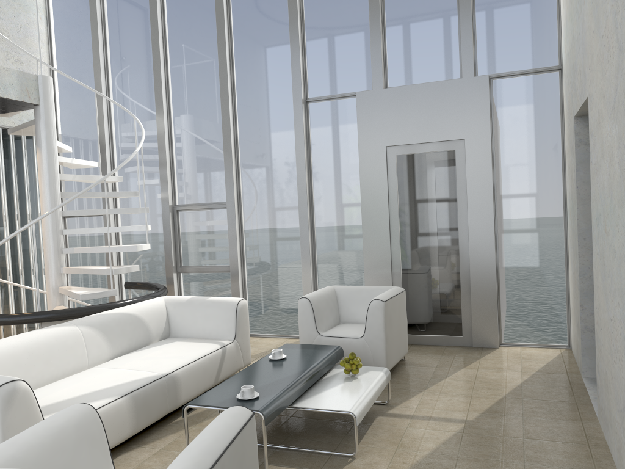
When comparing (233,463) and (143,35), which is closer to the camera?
(233,463)

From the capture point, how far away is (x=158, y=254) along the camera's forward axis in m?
6.91

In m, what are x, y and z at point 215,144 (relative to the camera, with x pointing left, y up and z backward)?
(1.17, 1.09, -6.53)

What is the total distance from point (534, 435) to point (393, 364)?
4.84ft

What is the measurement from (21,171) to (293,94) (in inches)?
146

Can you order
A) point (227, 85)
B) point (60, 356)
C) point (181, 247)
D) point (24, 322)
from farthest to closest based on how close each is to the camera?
point (181, 247), point (227, 85), point (24, 322), point (60, 356)

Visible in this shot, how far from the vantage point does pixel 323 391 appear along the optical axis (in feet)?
11.6

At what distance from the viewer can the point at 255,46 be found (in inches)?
247

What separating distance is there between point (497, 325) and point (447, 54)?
2.79m

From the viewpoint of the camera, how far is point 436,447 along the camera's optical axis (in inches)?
128

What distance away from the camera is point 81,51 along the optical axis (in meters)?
7.16

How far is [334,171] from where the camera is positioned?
6.02 metres

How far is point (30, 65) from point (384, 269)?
5260 mm

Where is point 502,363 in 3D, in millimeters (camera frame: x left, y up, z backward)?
(-1714, -1164, -4879)

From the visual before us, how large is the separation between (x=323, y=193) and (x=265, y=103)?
4.14 feet

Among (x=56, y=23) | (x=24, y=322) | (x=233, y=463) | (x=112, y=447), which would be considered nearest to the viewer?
(x=233, y=463)

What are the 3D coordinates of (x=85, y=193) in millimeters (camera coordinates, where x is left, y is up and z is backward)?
(2513, 449, -5982)

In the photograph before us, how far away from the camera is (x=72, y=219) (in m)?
7.37

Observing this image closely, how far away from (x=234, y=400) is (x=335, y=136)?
3606 mm

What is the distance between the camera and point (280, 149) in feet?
20.4

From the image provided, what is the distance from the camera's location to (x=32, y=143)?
708cm

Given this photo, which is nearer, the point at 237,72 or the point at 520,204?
the point at 520,204
